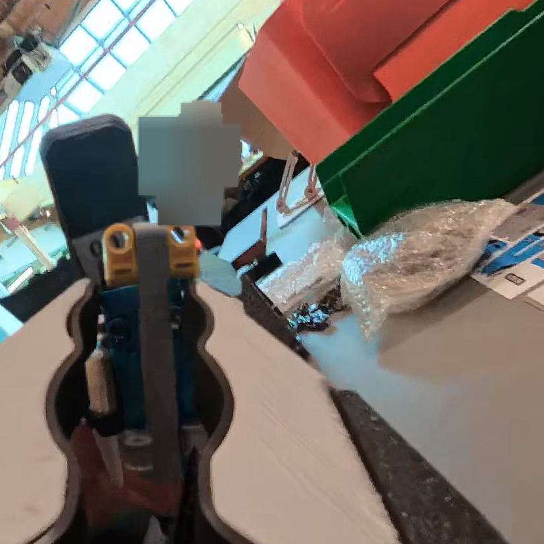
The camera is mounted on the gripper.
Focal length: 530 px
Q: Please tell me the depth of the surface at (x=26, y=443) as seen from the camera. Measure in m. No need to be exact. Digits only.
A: 0.07
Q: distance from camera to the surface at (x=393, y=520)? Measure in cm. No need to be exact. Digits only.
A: 7
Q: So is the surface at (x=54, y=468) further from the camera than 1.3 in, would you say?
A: yes
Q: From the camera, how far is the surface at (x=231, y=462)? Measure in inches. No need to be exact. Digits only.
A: 3
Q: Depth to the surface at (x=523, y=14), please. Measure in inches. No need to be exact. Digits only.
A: 27
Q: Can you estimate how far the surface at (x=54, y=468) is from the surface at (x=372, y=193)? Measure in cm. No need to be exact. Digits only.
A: 46
